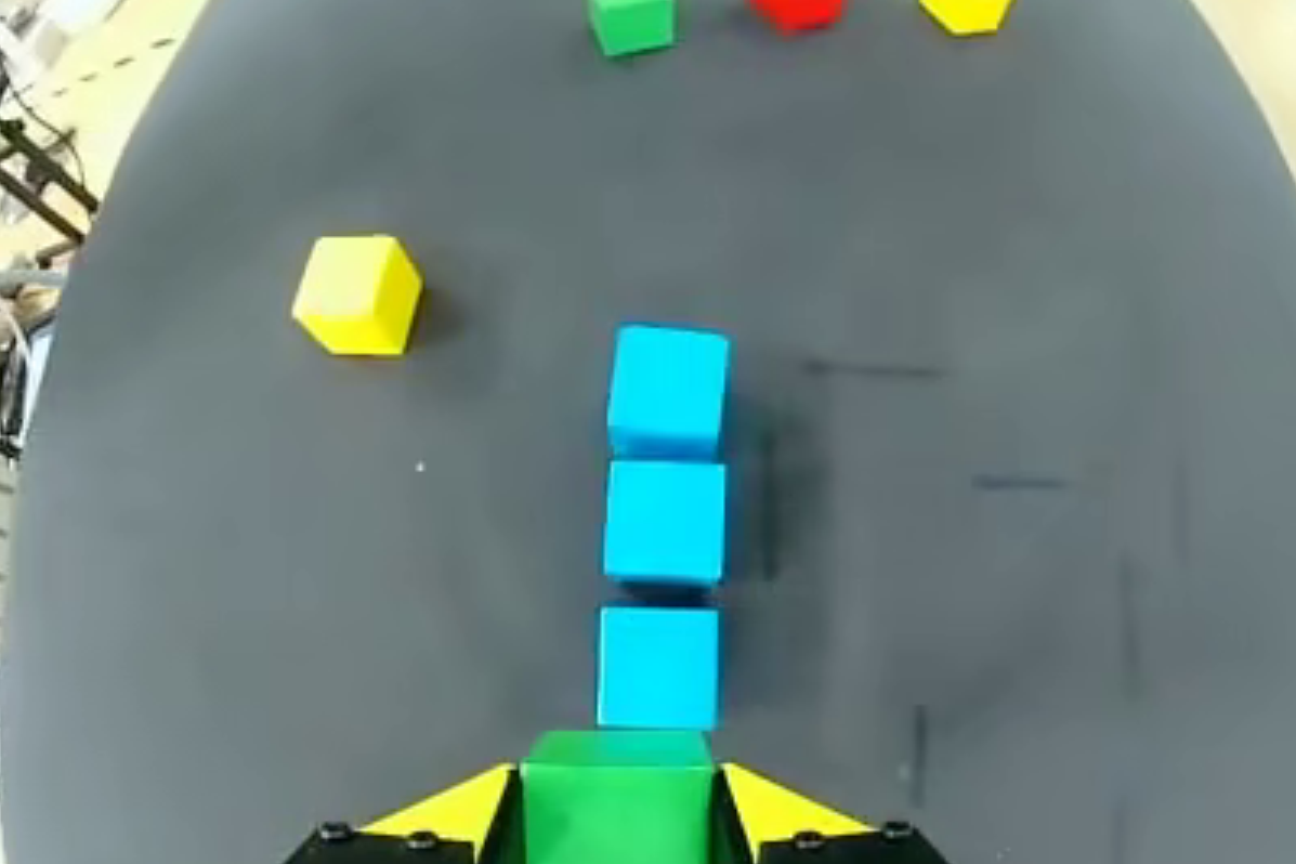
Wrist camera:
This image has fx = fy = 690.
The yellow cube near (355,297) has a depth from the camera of 0.193 m.
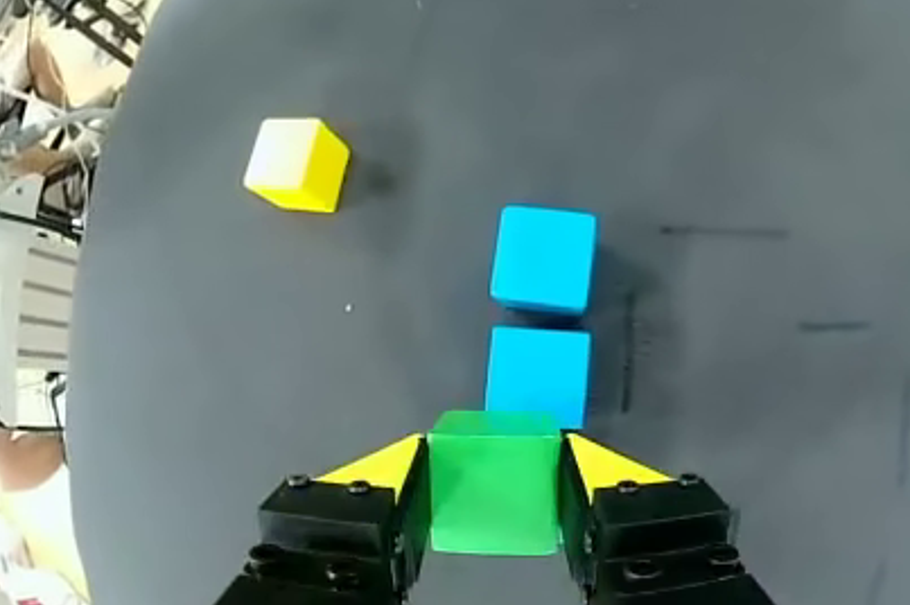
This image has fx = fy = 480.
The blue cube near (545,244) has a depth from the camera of 0.149 m.
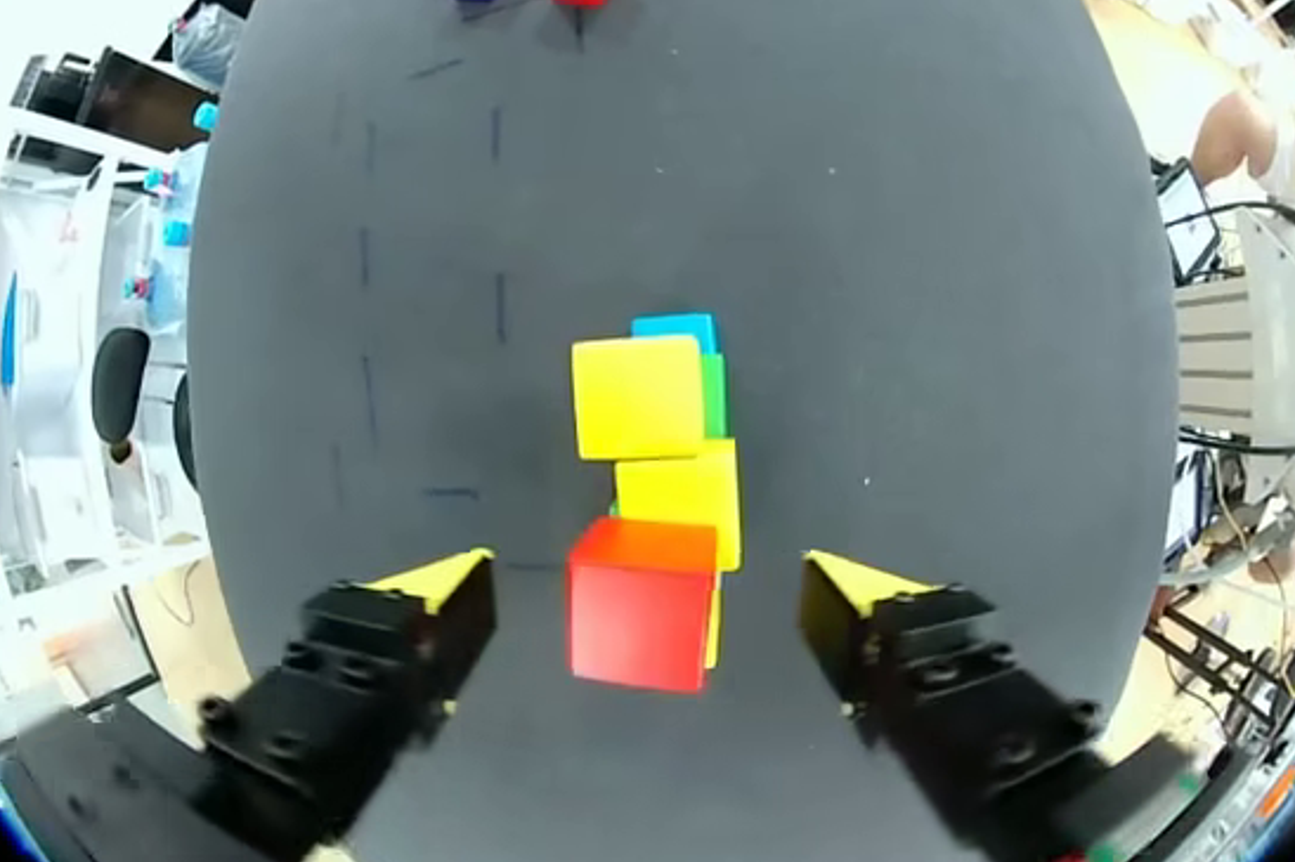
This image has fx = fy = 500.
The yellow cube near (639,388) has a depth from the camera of 0.122 m.
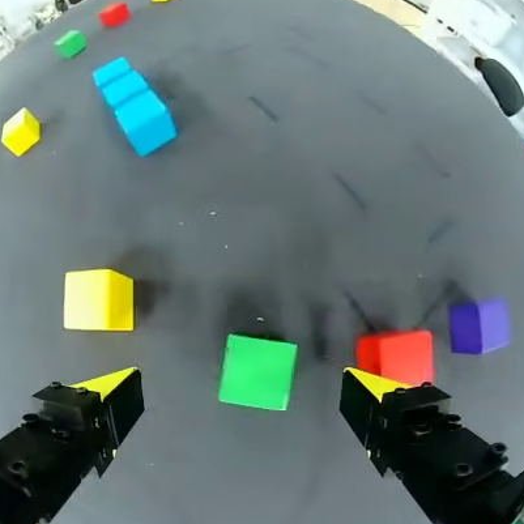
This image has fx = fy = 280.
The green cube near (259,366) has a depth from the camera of 0.113 m.
